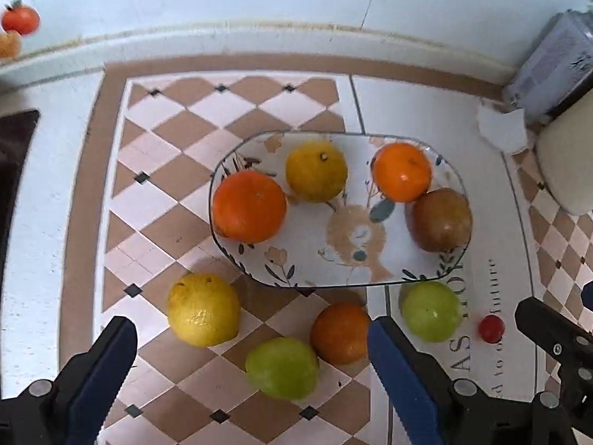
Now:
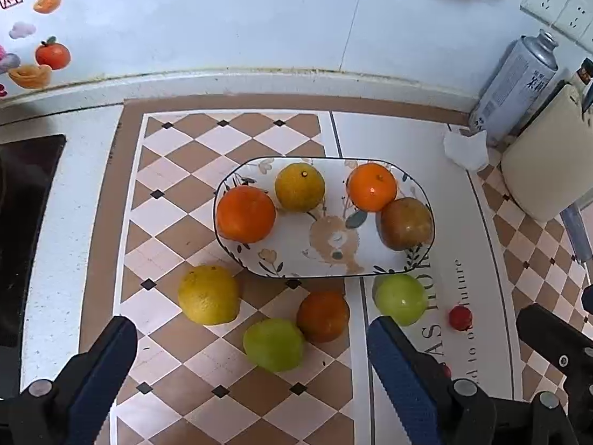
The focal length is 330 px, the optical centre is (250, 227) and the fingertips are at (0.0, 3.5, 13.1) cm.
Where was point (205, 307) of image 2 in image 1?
[198, 329]
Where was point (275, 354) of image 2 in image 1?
[283, 381]
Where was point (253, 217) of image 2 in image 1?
[258, 212]
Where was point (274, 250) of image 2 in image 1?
[284, 249]
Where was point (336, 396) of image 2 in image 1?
[351, 419]
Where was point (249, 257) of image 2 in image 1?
[252, 259]
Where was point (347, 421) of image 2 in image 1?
out of view
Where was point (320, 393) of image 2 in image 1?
[333, 416]
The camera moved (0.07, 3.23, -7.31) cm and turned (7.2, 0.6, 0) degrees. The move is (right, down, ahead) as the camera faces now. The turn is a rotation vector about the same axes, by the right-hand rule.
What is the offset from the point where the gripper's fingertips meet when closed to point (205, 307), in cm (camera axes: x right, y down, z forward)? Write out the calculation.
Same point in image 1: (198, 329)
Lens distortion: small
Without the rotation = (198, 329) rotated by (-7.2, -0.6, 0) degrees = (192, 377)
Shift in y = 377 − 307 = 70 px
Pixels from centre = 377 − 227 = 150 px
Depth = (focal length × move down − pixels from centre × move ahead) / shift = (330 × 3.23 − 150 × (-7.31)) / 70 = (1065.9 − (-1096.5)) / 70 = 2162.4 / 70 = 30.9 cm
Right of the camera ≈ -4.3 cm
Down from the camera ≈ 7.7 cm
From the fingertips = (right, down, depth) − fingertips = (-4.3, 7.7, 30.9) − (0.0, 3.5, 13.1) = (-4.3, 4.2, 17.8) cm
Between the fingers? no
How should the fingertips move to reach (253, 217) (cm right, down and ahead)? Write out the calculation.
Same point in image 1: (258, 212)
Lens distortion: small
Without the rotation = (258, 212) rotated by (-7.2, -0.6, 0) degrees = (255, 254)
Shift in y = 254 − 217 = 37 px
Pixels from centre = 254 − 227 = 27 px
Depth = (focal length × move down − pixels from centre × move ahead) / shift = (330 × 3.23 − 27 × (-7.31)) / 37 = (1065.9 − (-197.37)) / 37 = 1263.27 / 37 = 34.1 cm
Right of the camera = (x − centre x) × depth / focal length = (253 − 250) × 34.1 / 330 = 0.3 cm
Down from the camera = (y − centre y) × depth / focal length = (217 − 227) × 34.1 / 330 = -1.0 cm
From the fingertips = (right, down, depth) − fingertips = (0.3, -1.0, 34.1) − (0.0, 3.5, 13.1) = (0.3, -4.5, 21.0) cm
Between the fingers? no
